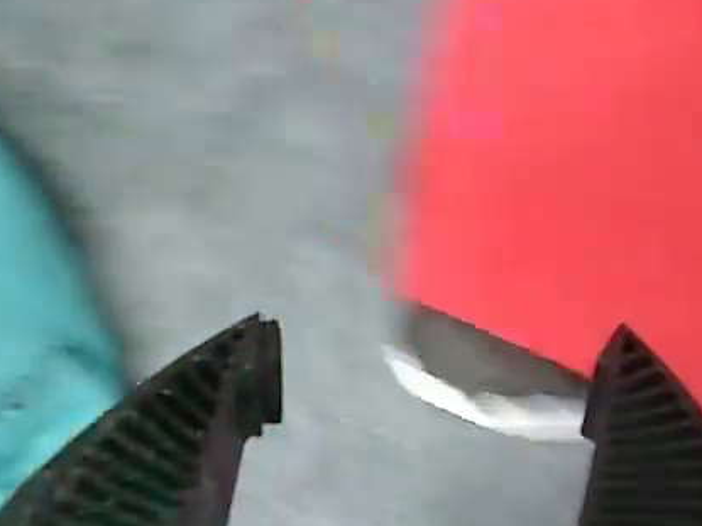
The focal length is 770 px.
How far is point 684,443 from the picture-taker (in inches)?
4.08

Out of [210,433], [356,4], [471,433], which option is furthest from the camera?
[471,433]

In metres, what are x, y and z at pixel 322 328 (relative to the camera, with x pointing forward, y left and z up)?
(0.262, 0.010, -0.022)

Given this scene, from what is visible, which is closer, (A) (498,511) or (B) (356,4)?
(B) (356,4)

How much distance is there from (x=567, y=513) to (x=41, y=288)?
0.200m

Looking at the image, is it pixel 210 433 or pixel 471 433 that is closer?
pixel 210 433

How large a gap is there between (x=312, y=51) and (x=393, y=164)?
0.044m

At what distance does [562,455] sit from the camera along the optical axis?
278 millimetres

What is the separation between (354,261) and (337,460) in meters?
0.073

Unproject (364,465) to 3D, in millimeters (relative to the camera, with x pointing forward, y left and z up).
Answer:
(276, -5, -72)

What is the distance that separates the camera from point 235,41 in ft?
0.779

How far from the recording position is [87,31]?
235 millimetres

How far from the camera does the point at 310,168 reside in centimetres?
24.9

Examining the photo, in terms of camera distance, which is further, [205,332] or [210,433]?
[205,332]

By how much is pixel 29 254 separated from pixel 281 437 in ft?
0.345

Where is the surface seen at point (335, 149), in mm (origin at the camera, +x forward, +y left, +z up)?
(248, 5, 37)

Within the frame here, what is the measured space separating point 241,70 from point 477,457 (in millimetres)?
157

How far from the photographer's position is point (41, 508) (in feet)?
0.290

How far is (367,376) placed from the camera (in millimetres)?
267

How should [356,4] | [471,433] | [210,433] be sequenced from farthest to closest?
[471,433] → [356,4] → [210,433]

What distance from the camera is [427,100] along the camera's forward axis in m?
0.244

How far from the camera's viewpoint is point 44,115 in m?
0.241

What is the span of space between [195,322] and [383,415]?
0.073 m
